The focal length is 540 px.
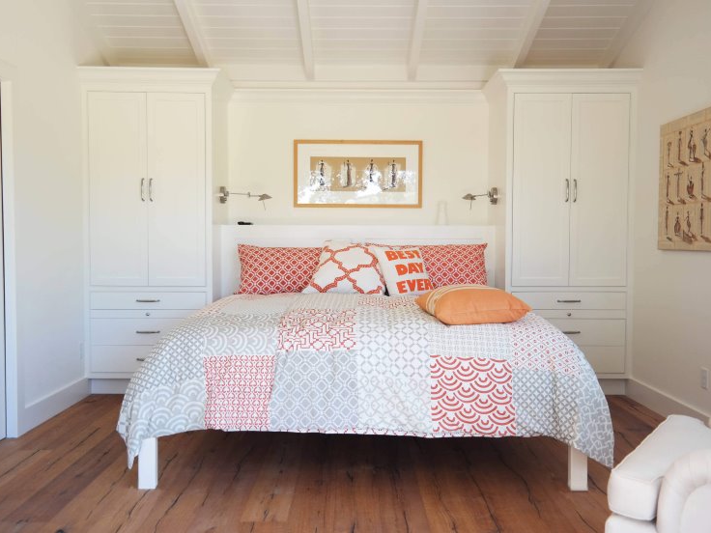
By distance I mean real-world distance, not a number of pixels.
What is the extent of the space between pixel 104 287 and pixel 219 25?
6.20 feet

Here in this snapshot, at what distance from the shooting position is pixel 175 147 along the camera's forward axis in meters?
3.58

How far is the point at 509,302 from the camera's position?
7.25ft

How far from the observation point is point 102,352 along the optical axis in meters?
3.55

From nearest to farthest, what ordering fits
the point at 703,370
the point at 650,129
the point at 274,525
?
the point at 274,525
the point at 703,370
the point at 650,129

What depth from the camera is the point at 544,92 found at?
139 inches

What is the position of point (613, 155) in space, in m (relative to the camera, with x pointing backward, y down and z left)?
(-3.53, -0.73, -1.70)

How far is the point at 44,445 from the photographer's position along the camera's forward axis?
2644mm

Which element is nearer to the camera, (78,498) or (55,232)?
(78,498)

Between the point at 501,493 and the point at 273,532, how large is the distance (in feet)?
2.95

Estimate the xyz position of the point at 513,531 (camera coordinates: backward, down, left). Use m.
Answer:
(-1.81, 0.89, -0.53)

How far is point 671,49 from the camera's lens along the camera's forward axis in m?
3.14

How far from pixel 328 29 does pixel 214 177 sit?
1253 mm

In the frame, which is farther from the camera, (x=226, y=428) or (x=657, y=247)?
(x=657, y=247)

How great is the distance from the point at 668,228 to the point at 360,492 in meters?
2.33

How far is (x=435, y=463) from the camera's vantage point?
94.8 inches

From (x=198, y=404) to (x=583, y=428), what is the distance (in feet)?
4.74

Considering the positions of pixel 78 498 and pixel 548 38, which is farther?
pixel 548 38

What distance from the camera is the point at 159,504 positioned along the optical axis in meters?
2.01

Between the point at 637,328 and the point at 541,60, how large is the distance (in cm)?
202

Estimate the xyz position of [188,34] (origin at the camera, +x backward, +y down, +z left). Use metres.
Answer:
(-3.56, -1.53, 1.10)

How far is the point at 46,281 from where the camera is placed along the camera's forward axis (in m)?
3.10

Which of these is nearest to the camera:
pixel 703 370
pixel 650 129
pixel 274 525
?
pixel 274 525
